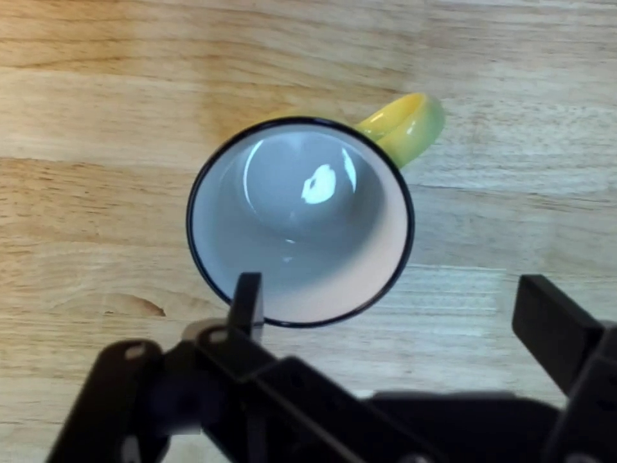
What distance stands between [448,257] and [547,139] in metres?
0.088

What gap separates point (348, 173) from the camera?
0.261 metres

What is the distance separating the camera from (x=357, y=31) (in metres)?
0.249

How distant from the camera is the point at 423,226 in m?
0.291

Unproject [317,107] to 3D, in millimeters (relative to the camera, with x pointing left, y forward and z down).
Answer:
(-5, 264, -69)

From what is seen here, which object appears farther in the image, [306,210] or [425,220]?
[425,220]

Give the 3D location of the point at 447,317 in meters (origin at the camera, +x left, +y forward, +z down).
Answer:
(-0.092, 0.315, 0.057)

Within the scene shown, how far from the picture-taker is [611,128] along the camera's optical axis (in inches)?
10.57

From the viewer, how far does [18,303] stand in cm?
31.1

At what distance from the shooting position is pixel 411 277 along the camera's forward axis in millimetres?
304

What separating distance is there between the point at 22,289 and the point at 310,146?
8.37 inches

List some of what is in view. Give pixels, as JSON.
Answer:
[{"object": "cup", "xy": [294, 192]}]

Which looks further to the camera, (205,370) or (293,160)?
(293,160)

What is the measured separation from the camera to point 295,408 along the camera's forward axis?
83mm

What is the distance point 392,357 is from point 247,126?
0.184 meters

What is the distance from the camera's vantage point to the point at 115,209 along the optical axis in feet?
0.940

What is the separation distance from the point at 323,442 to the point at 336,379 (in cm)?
26.7

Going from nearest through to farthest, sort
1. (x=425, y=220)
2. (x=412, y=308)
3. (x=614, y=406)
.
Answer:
(x=614, y=406) < (x=425, y=220) < (x=412, y=308)
